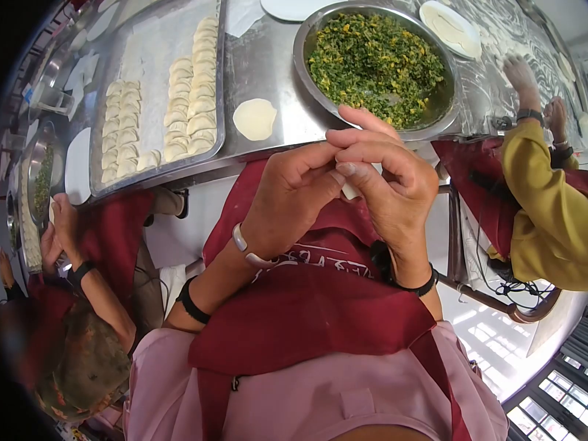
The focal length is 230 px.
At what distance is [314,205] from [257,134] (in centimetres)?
22.6

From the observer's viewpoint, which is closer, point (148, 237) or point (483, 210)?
point (483, 210)

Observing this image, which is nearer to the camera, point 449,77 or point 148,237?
point 449,77

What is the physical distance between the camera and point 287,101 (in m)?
0.361

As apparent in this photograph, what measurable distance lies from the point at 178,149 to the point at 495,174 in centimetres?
68.4

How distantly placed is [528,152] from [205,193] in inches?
43.76

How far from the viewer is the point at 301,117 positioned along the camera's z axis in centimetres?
37.2

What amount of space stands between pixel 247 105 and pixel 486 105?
0.527m

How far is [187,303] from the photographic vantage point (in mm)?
235

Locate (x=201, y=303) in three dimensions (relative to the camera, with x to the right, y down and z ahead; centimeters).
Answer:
(-10.3, 8.9, 22.2)

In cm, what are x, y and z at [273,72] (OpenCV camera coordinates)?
(-4.6, -26.6, 34.7)

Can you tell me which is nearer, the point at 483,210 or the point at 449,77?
the point at 449,77

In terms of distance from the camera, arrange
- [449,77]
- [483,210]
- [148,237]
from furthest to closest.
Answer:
[148,237], [483,210], [449,77]

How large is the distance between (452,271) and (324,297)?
0.611 metres

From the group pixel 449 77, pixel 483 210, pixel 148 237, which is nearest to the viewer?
pixel 449 77

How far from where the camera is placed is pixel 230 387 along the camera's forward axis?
13.8 centimetres

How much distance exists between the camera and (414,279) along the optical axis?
22.9cm

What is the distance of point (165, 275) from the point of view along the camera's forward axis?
58.6 centimetres

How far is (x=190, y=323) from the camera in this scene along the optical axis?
23.2 centimetres

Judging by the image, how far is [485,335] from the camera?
8.917 feet

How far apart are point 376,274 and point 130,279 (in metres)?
0.559

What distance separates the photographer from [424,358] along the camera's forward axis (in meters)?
0.153

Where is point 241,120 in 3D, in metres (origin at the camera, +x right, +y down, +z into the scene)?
(-0.093, -0.168, 0.352)
